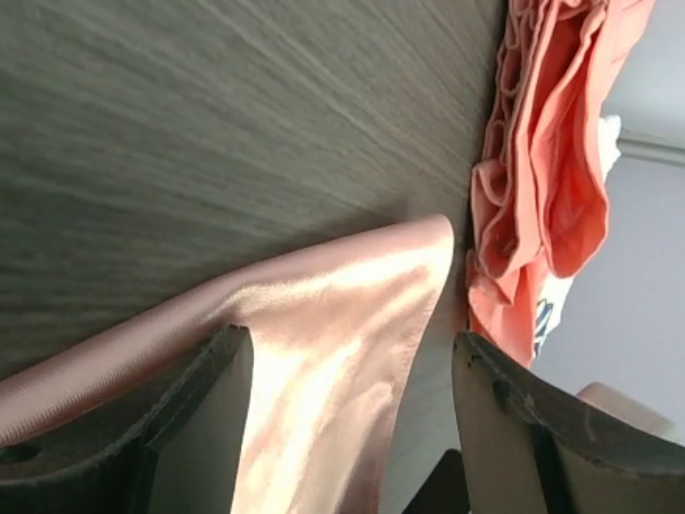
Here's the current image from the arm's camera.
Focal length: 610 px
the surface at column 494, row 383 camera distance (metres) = 0.104
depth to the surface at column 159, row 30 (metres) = 0.112
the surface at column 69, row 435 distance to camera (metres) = 0.084
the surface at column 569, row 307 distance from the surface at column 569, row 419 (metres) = 0.825
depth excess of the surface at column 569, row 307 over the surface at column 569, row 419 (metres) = 0.771
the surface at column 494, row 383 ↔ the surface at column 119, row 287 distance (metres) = 0.072
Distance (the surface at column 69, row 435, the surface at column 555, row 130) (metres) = 0.310
